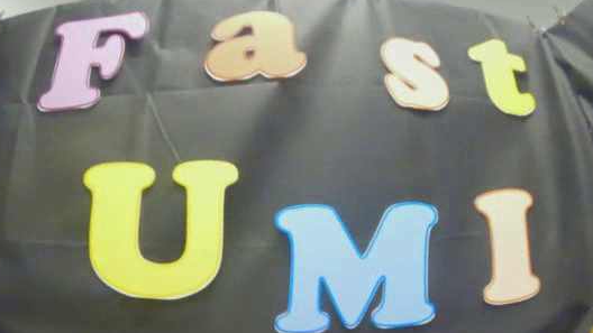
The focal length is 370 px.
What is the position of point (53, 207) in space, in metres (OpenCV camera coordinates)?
(-0.533, 0.096, 0.653)

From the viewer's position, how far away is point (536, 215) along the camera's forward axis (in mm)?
725

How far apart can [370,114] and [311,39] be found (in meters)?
0.271

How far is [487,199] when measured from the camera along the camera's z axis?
726mm

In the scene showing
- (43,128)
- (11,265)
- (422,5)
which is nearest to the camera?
(11,265)

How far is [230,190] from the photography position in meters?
0.702

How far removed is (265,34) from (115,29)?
413mm

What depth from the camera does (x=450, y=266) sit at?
68.3 centimetres

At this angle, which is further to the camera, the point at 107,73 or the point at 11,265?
the point at 107,73

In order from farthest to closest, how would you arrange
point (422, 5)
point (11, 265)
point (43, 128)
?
point (422, 5) > point (43, 128) > point (11, 265)

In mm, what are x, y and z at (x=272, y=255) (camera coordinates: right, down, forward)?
(-44, 193, 666)

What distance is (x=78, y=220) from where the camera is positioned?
653mm

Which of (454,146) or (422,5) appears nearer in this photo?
(454,146)

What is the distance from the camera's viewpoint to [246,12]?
895 millimetres

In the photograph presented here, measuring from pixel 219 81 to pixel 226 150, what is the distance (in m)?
0.198

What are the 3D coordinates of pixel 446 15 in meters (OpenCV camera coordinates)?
(0.504, -0.558, 0.993)

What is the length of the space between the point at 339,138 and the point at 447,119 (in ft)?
0.924

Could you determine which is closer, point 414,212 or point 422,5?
point 414,212

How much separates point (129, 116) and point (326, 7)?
0.644 meters

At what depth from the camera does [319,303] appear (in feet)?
2.139

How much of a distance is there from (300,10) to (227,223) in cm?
69.4

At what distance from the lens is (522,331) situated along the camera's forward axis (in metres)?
0.647

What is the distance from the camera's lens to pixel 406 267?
67.4 cm
